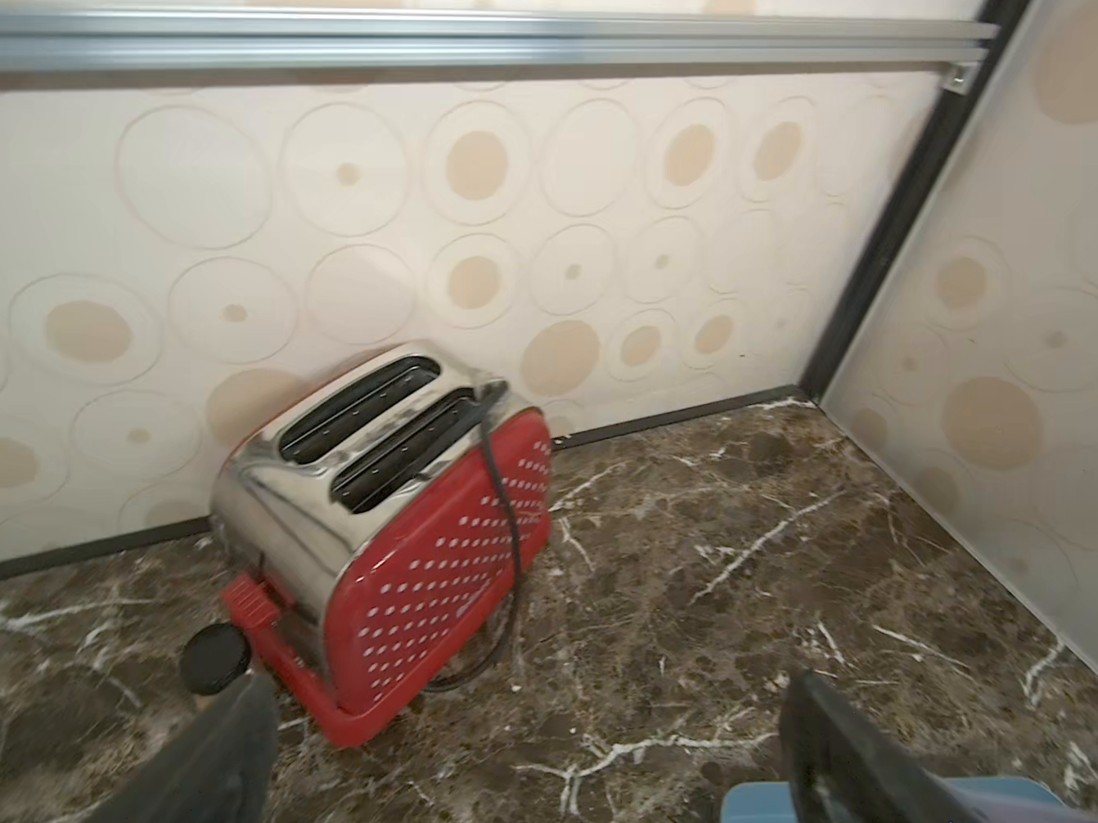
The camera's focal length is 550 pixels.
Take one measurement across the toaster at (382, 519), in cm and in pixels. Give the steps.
True span ≈ 24.6 cm
Endpoints: (283, 412), (481, 625)
Apparent span = sqrt((481 - 283)^2 + (625 - 412)^2) = 291 px
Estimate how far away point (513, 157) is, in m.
0.50
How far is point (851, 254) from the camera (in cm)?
73.2
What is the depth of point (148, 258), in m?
0.44
